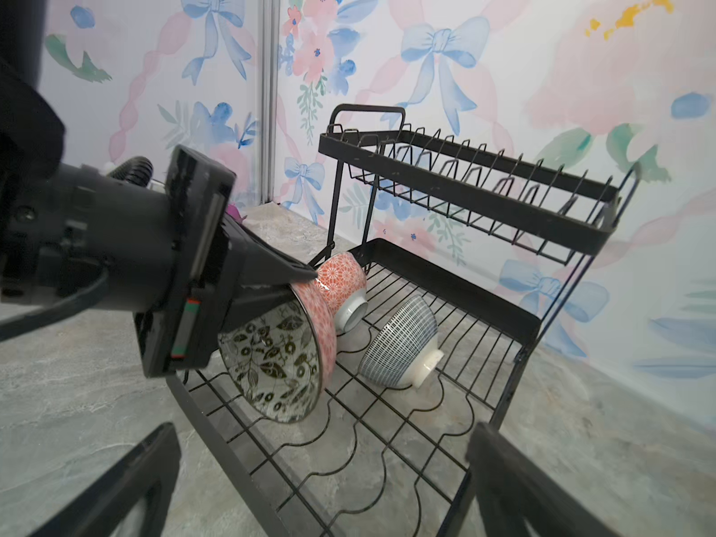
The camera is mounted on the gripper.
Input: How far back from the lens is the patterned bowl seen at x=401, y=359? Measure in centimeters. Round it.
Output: 32 cm
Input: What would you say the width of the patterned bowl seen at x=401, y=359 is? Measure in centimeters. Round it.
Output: 9 cm
